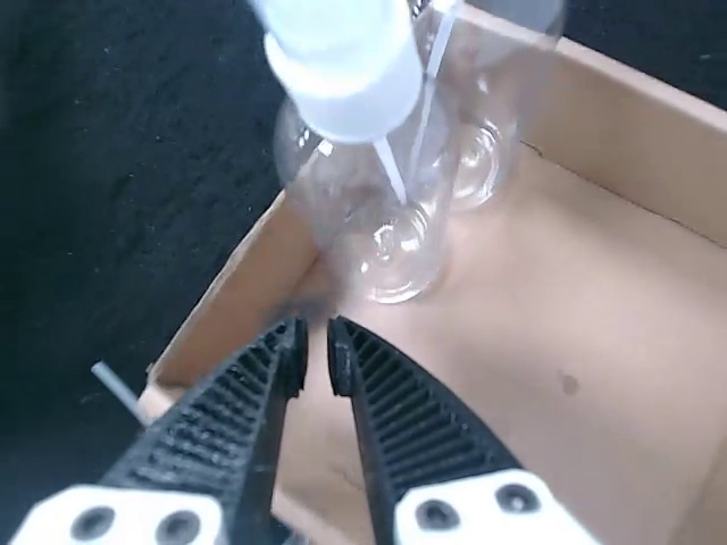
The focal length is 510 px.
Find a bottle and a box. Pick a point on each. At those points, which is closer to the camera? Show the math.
Bottle: at (367, 159), depth ≈ 10.1 cm
Box: at (574, 318), depth ≈ 17.6 cm
Compare the depths: 10.1 < 17.6
Closer: bottle
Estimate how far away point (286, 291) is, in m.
0.186
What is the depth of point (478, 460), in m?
0.087
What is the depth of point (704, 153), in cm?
14.4
